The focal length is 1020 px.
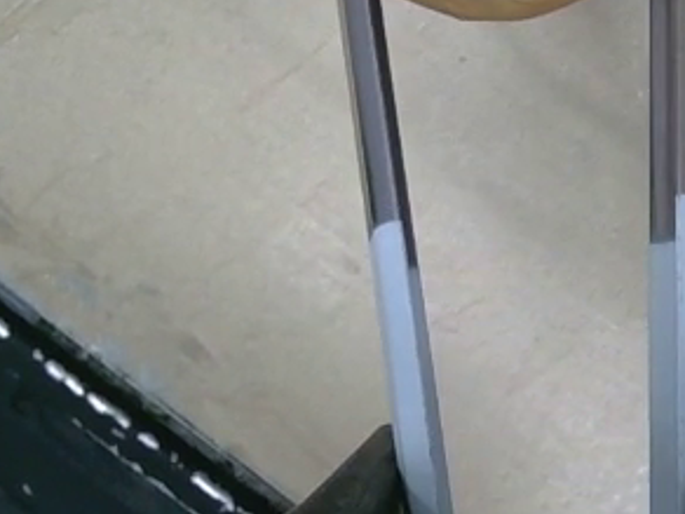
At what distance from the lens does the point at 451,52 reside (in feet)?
0.809

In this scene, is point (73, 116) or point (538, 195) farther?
point (73, 116)

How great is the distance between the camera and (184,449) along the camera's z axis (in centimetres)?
28.5

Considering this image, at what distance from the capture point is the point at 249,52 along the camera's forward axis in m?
0.266

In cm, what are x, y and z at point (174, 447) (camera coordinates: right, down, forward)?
(-4.4, 5.2, 28.6)

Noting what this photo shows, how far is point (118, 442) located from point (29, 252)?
56mm

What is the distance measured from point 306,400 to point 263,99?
77mm

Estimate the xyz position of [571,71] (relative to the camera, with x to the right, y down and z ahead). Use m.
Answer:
(0.054, -0.044, 0.236)

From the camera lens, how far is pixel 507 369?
250mm

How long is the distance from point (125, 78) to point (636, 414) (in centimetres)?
15.5

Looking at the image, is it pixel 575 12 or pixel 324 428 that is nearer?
pixel 575 12

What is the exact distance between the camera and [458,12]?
0.245 m

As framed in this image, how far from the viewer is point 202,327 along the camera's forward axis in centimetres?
28.0

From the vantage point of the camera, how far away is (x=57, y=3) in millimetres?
284

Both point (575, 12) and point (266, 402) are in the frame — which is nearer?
point (575, 12)

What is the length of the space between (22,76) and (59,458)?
0.335 feet

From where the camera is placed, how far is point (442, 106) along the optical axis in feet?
0.817
